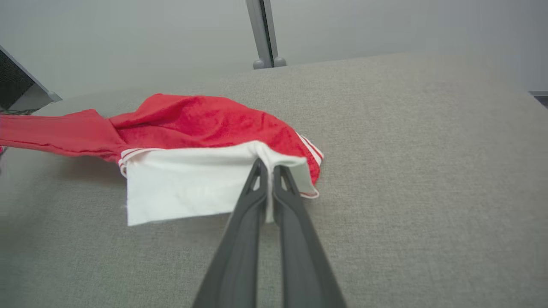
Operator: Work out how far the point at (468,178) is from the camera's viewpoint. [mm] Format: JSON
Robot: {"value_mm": 205}
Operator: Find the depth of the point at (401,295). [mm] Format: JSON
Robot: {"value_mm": 161}
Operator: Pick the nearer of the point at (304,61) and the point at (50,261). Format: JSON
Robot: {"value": "point at (50,261)"}
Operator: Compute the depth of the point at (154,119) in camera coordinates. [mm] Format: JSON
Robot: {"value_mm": 298}
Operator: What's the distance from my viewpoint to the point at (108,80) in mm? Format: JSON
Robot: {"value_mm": 812}
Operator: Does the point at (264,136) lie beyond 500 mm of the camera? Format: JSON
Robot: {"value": false}
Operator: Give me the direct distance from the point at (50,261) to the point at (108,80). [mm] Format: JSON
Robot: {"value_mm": 816}
